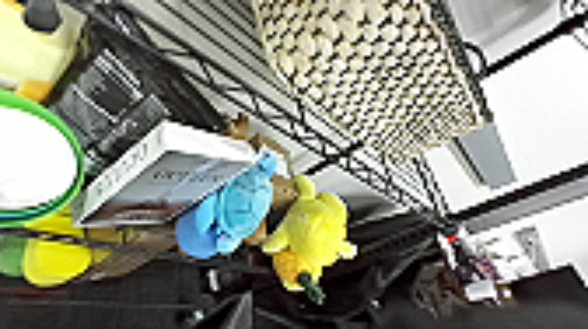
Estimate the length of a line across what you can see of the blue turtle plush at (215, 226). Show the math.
True span ≈ 22.4 cm
Edges: (184, 251), (272, 182)
Apparent span = sqrt((272 - 184)^2 + (251 - 182)^2) = 112 px
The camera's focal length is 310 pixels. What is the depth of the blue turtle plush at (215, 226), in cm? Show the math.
Distance = focal length * true span / apparent span = 310 * 22.4 / 112 = 62.0 cm
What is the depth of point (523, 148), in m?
1.276
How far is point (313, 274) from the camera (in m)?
0.830
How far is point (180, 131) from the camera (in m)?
0.422
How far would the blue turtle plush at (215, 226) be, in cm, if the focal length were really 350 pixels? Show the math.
Distance = focal length * true span / apparent span = 350 * 22.4 / 112 = 70.0 cm
